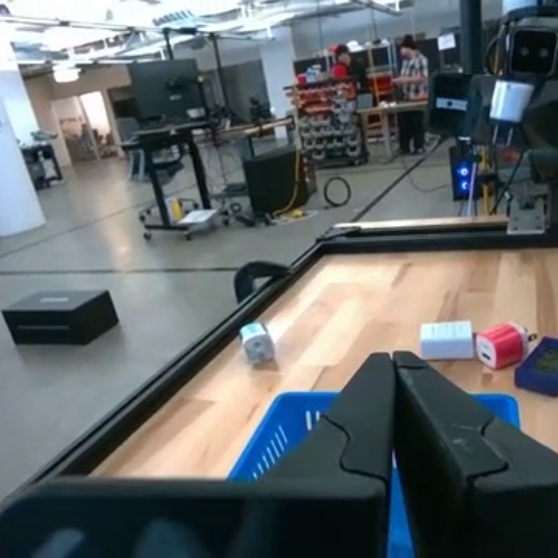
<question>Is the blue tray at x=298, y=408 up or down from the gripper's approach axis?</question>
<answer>down</answer>
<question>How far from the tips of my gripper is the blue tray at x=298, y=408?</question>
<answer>23.6 cm</answer>
